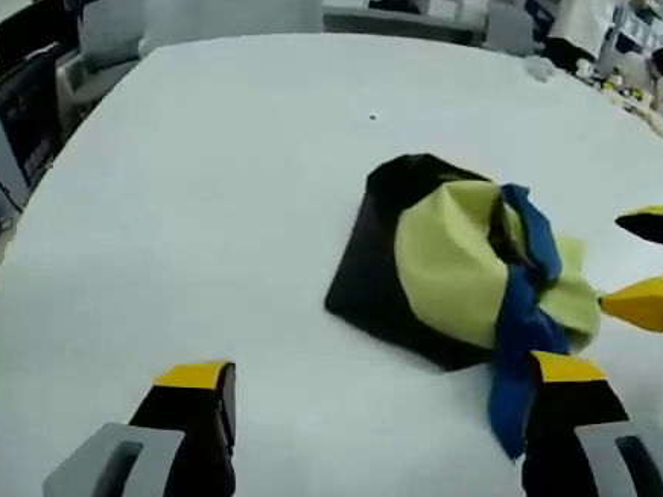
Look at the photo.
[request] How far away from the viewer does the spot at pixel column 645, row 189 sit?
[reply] 37.5 centimeters
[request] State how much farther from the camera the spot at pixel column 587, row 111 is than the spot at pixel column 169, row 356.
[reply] 42.3 centimeters
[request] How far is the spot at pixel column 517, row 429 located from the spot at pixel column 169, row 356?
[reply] 22.7 centimeters
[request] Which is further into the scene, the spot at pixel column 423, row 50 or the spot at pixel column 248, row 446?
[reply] the spot at pixel column 423, row 50
